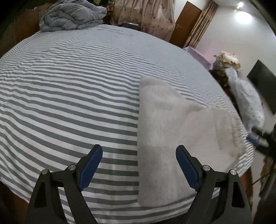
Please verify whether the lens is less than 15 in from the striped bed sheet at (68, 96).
Yes
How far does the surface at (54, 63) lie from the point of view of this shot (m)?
Estimated at 0.220 m.
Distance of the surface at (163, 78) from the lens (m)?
I'd say 0.338 m.
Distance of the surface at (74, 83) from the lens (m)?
The surface at (74, 83) sits about 0.200 m away.
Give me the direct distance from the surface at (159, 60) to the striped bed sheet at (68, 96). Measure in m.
Roughly 0.430 m in a straight line.
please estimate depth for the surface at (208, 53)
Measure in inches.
Close to 90.7 in.
